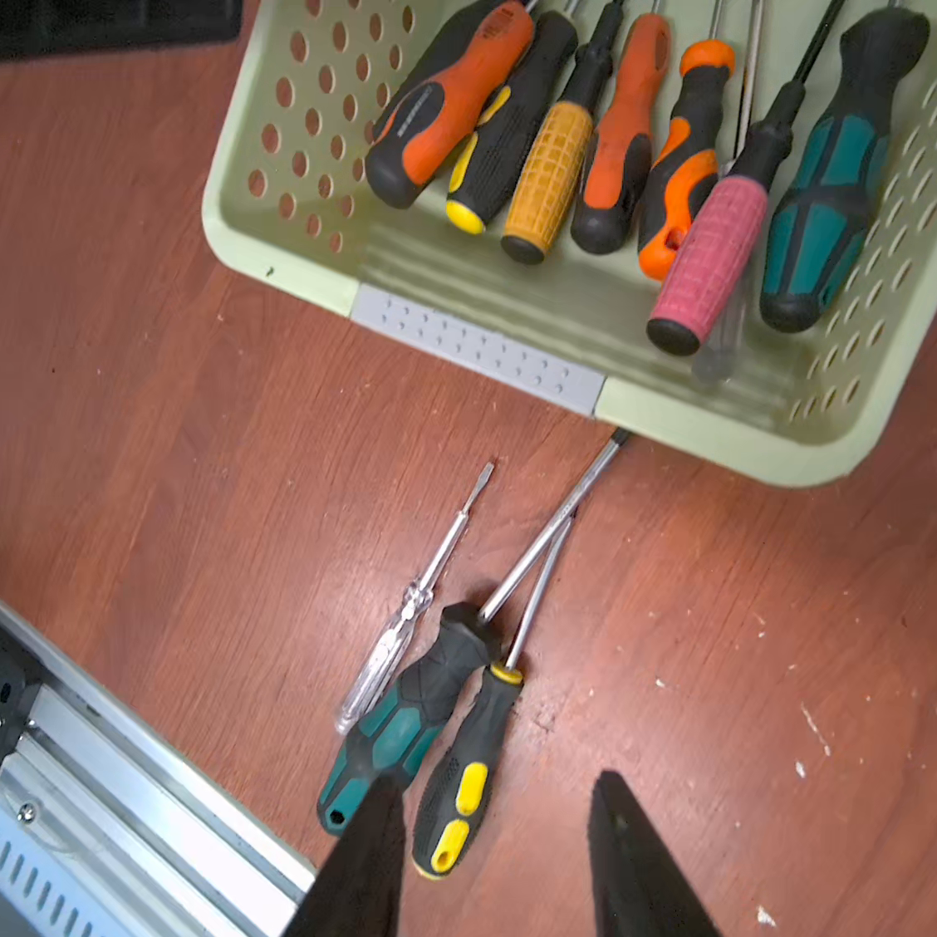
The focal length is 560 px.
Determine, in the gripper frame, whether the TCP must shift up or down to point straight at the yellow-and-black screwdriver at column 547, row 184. For pointing at the yellow-and-black screwdriver at column 547, row 184, the required vertical shift in the end effector's frame is up.
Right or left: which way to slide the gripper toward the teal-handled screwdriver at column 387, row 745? Measured against the claw, the teal-handled screwdriver at column 387, row 745 lies left.
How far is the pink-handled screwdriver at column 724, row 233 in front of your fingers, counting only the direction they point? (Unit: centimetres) Along where the gripper points, the separation between its tips and the pink-handled screwdriver at column 724, row 233 is 13.6 cm.
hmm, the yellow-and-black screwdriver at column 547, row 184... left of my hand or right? To grasp the yellow-and-black screwdriver at column 547, row 184, the jaws have to slide right.
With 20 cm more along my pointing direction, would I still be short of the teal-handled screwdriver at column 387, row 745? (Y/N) N
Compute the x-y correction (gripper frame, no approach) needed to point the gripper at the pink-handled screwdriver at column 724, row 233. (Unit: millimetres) The in-plane displacement from the gripper axis to the pink-handled screwdriver at column 724, row 233 amounts to 77 mm right and 74 mm up.
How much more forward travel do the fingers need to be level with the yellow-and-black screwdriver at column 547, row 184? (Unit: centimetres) The fingertips would come level with the yellow-and-black screwdriver at column 547, row 184 after a forward move of 18.2 cm.
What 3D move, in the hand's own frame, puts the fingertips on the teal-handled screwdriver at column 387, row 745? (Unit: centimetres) In the gripper's frame, the offset from the fingertips to the teal-handled screwdriver at column 387, row 745 is 4.3 cm left, 10.2 cm down and 9.7 cm forward.
